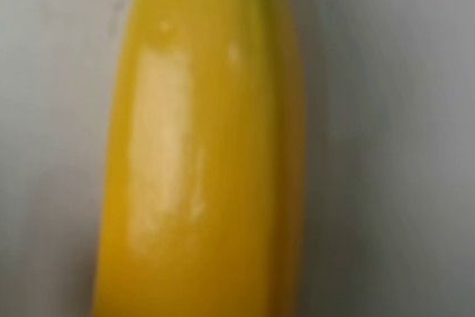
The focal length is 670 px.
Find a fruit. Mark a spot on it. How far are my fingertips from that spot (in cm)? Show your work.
Where the fingertips would meet: at (235, 292), depth ≈ 12.0 cm
Fruit: at (197, 271), depth ≈ 10.9 cm
Ahead = object depth - fingertip depth = 10.9 - 12.0 = -1.1 cm
Right of the fingertips ≈ -0.7 cm
Down from the fingertips ≈ -0.6 cm
Total distance = √(ahead² + right² + down²) = √((-1.1)² + (-0.7)² + (-0.6)²) = 1.4 cm
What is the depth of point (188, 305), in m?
0.109
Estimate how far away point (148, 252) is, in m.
0.112
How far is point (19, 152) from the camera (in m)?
0.142
